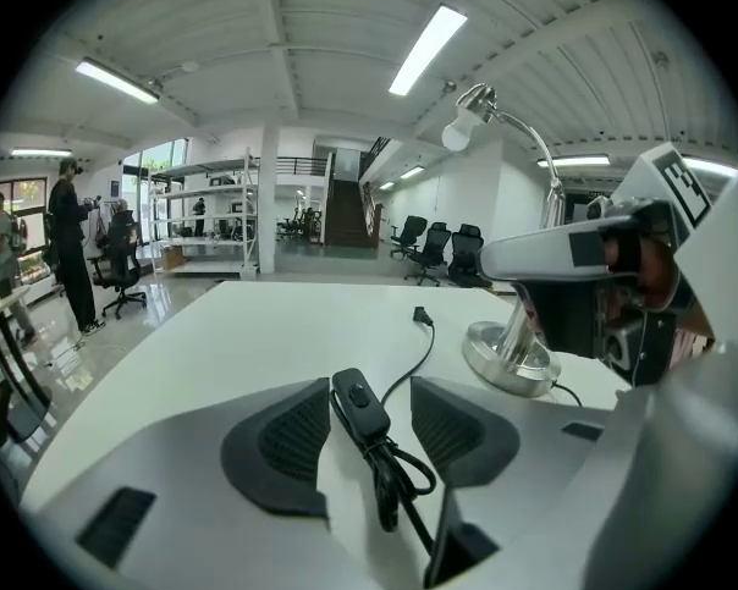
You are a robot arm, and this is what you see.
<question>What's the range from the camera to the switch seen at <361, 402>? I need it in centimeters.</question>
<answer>12.3 cm.</answer>
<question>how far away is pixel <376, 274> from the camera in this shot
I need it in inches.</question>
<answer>138.9 in.</answer>
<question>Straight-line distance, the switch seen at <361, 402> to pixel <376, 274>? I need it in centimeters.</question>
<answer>344.2 cm.</answer>
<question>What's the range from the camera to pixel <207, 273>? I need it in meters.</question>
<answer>2.560 m.</answer>
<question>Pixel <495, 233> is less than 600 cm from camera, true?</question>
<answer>Yes.</answer>
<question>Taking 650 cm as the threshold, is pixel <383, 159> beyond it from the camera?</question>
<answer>No.</answer>
